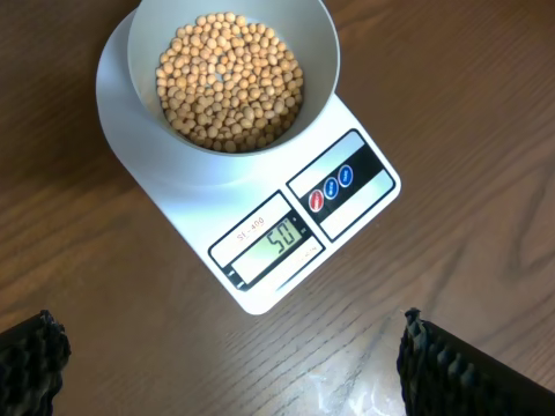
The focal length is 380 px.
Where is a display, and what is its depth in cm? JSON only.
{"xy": [283, 236], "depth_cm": 26.7}
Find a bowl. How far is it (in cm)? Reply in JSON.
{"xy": [298, 17], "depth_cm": 23.0}
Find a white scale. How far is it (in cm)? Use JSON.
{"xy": [265, 209], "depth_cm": 26.5}
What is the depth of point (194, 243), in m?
0.256
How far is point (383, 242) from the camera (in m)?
0.290
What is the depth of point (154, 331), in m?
0.271
